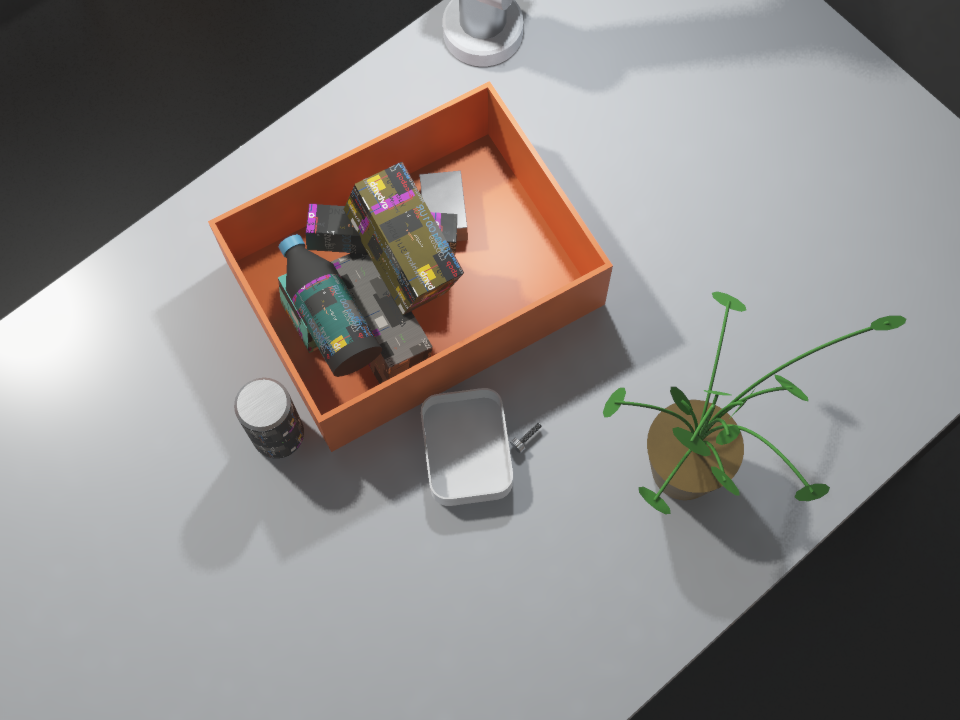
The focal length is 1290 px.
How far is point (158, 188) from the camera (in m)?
2.78
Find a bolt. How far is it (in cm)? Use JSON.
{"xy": [525, 438], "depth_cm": 159.8}
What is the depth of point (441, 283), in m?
1.49
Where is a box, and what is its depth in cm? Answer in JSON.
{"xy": [446, 197], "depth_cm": 168.4}
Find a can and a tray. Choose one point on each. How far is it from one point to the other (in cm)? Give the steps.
Can: pixel (269, 417), depth ≈ 149.7 cm
Tray: pixel (466, 447), depth ≈ 160.5 cm
Gap in the image plane ≈ 23.1 cm
Depth gap = 160.5 − 149.7 = 10.8 cm
Straight-line distance = √(gap in the image plane² + depth gap²) = √(23.1² + 10.8²) = 25.5 cm
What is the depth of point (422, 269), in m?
1.49
